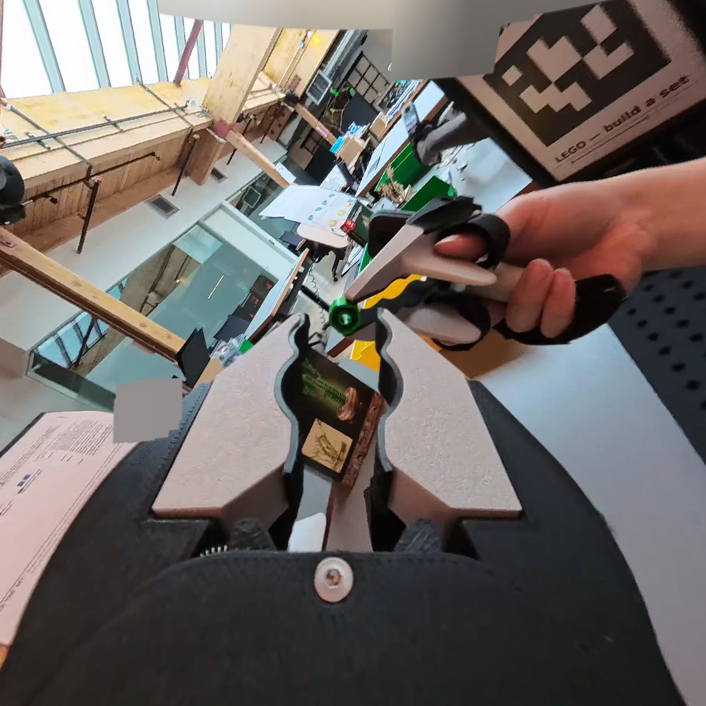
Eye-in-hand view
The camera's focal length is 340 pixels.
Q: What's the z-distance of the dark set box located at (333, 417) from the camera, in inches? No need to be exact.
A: 24 inches
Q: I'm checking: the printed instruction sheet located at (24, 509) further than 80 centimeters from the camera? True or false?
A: false
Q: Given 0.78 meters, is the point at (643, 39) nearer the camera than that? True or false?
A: true
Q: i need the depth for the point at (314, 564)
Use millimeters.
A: 53 millimeters
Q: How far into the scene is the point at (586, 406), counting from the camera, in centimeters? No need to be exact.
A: 37 centimeters
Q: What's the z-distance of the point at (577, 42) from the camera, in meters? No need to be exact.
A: 0.41 meters
